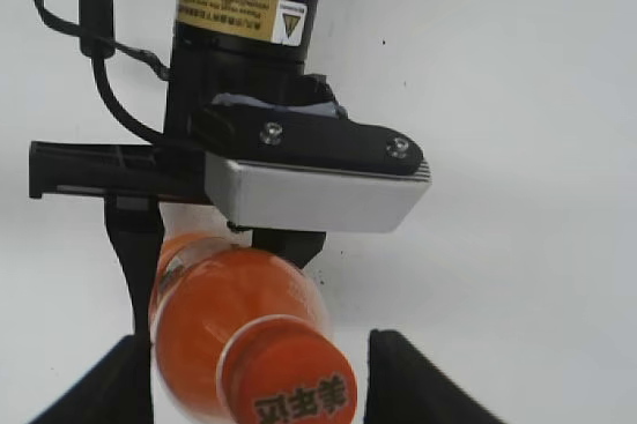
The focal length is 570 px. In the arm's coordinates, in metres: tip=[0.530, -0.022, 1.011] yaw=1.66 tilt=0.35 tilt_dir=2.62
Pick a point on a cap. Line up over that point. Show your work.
Cap: at (290, 399)
Going straight down, the gripper lands at: (209, 288)
Gap right in the picture ≈ 0.013 m
Gap up in the picture ≈ -0.018 m
Picture right, in the arm's axes = (cos(yaw), sin(yaw)) = (cos(1.66), sin(1.66)) = (-0.089, 0.996)
Picture up, in the arm's axes = (-sin(yaw), cos(yaw)) = (-0.996, -0.089)
Move = gap right × picture right + gap up × picture up = 0.013 × (-0.089, 0.996) + (-0.018) × (-0.996, -0.089) = (0.017, 0.015) m
New position = tip + move = (0.530, -0.022) + (0.017, 0.015) = (0.547, -0.007) m
Distance to move = √(0.017² + 0.015²) = 0.023 m
Lined up to begin with (within 0.02 m)? 0.023 ≥ 0.02, so no
